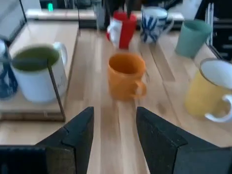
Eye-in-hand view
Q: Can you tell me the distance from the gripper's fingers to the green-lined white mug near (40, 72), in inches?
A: Approx. 8.4 in.
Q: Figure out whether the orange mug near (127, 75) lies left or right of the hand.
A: Right.
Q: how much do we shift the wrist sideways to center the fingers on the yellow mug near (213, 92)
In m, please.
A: Right by 0.204 m.
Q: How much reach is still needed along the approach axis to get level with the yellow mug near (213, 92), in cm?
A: Approx. 19.0 cm.
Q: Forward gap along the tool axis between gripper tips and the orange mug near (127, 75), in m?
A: Approx. 0.228 m.
